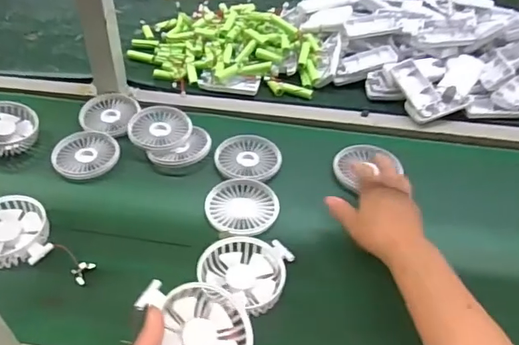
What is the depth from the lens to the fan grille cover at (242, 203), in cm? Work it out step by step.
Opposite edges: (204, 207), (280, 207)
Real size across the line of sight ~ 9.5 cm
Size in the image = 280 - 204 = 76 px
Focal length ~ 480 px
Distance = focal length * real size / size in the image = 480 * 9.5 / 76 = 60.0 cm
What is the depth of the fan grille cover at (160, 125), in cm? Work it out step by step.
Opposite edges: (127, 127), (192, 127)
Real size across the line of sight ~ 9.5 cm
Size in the image = 192 - 127 = 65 px
Distance = focal length * real size / size in the image = 480 * 9.5 / 65 = 70.2 cm
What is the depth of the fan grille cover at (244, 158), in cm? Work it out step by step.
Opposite edges: (213, 158), (282, 158)
Real size across the line of sight ~ 9.4 cm
Size in the image = 282 - 213 = 69 px
Distance = focal length * real size / size in the image = 480 * 9.4 / 69 = 65.4 cm
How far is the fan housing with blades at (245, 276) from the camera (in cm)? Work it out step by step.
Opposite edges: (205, 249), (280, 296)
Real size across the line of sight ~ 9.6 cm
Size in the image = sqrt((280 - 205)**2 + (296 - 249)**2) = 89 px
Distance = focal length * real size / size in the image = 480 * 9.6 / 89 = 51.8 cm
